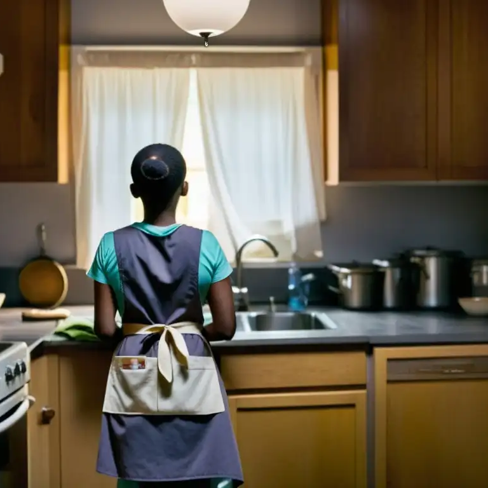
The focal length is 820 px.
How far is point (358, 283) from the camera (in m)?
3.326
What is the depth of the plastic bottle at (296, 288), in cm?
343.0
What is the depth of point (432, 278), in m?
3.338
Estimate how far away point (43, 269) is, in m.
3.422
